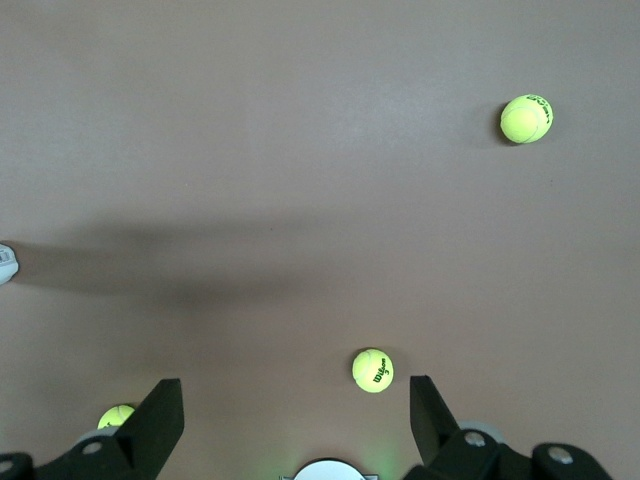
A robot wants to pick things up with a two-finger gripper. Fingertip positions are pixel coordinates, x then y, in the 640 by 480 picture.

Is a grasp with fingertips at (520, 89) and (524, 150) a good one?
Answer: Yes

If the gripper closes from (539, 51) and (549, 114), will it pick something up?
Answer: No

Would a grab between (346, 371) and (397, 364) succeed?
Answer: Yes

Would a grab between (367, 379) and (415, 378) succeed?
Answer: No

